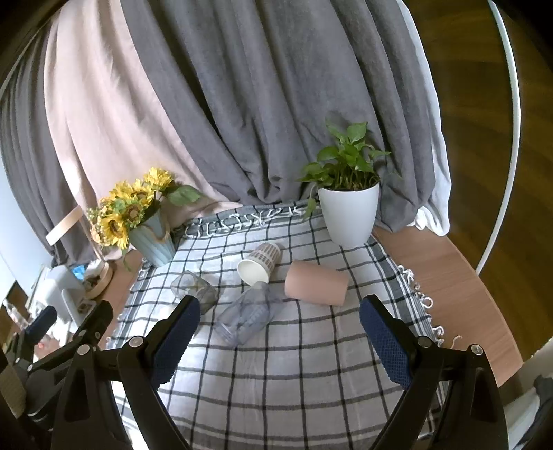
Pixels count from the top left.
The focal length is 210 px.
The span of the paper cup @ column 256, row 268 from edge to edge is 6.0 centimeters.
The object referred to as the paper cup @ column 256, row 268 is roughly 10.7 centimeters long.
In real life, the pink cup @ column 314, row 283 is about 10.6 centimeters long.
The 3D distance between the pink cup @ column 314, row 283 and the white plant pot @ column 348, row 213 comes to 16.5 centimeters.
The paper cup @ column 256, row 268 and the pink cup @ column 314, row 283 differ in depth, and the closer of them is the pink cup.
